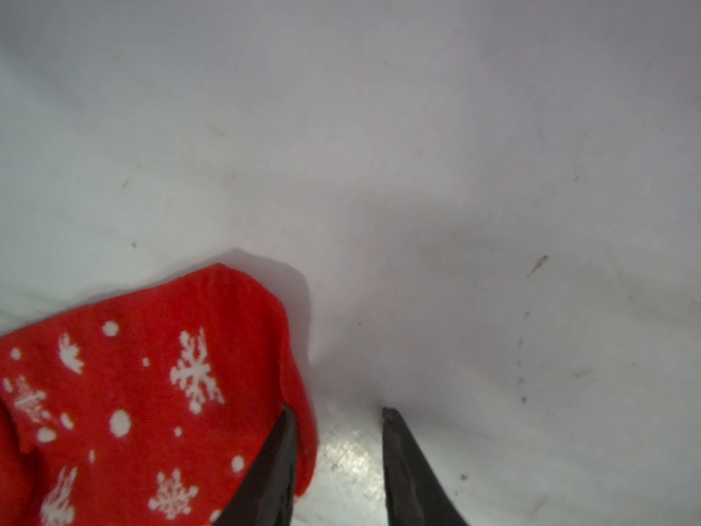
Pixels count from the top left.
At what distance from the camera does the point at x=251, y=350 appear? I need it in meters.
around 0.086 metres
Tell me how far it is between the sock at x=134, y=387 and the point at x=423, y=158. I need it in meters.
around 0.112 metres
How far back from the lens is the point at x=470, y=232? I need it in meters.
around 0.087 metres
What distance is the sock at x=134, y=387 from the camera at? I need it in meters.
around 0.094 metres
Work out how far the point at x=516, y=153 is from the camera's viewpoint. I need it in meters.
around 0.083 metres
Please estimate how far the point at x=129, y=21 lies from the point at x=124, y=306. I need it in meters.
around 0.083 metres
What's the camera depth reading for the point at x=423, y=158? I need it in meters.
around 0.086 metres
What's the camera's distance to the point at x=129, y=21? I need it in meters.
around 0.088 metres
